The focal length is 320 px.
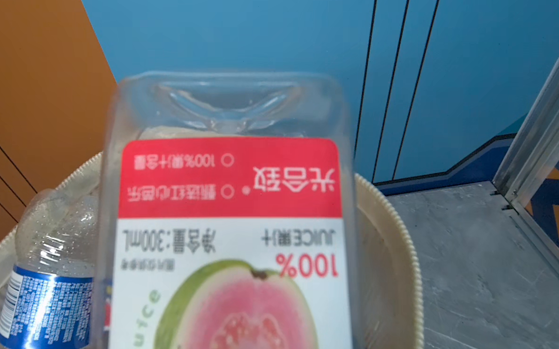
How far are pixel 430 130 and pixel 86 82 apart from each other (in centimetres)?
50.2

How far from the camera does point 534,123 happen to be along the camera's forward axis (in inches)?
21.14

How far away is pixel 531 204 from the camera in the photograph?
613 millimetres

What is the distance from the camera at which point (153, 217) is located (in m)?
0.063

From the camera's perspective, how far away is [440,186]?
2.027 feet

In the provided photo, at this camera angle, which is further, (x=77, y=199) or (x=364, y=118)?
(x=364, y=118)

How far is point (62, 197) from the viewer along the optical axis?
8.36 inches

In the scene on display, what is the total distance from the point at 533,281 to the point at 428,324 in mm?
157

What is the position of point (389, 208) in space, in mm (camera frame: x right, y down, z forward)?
(60, 18, 194)

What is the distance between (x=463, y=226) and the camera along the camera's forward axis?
1.792 feet

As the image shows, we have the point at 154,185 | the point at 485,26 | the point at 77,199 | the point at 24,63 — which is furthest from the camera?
the point at 485,26

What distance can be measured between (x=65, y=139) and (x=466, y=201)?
0.635 metres

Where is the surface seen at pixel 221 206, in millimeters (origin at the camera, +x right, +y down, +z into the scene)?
(-13, 6, 66)

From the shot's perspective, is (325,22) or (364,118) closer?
(325,22)

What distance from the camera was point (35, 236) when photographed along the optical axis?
18.5 centimetres

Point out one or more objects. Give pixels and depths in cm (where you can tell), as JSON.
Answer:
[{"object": "blue label", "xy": [45, 311], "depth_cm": 17.1}, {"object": "clear juice bottle", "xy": [226, 233]}]

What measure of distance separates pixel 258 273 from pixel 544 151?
62.7 centimetres

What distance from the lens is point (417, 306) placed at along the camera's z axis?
15.8 centimetres
